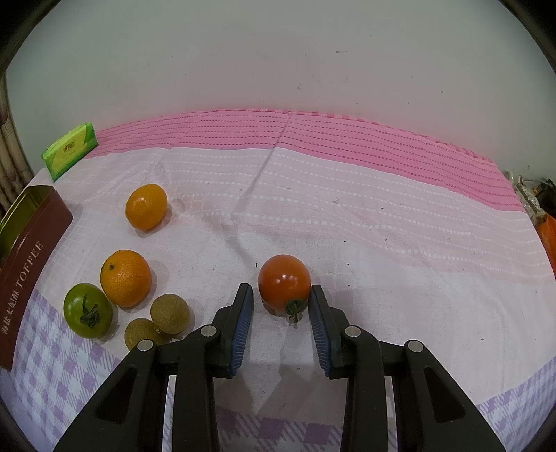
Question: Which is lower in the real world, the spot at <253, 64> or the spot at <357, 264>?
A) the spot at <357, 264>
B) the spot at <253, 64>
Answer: A

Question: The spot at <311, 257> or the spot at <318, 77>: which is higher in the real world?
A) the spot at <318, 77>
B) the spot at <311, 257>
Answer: A

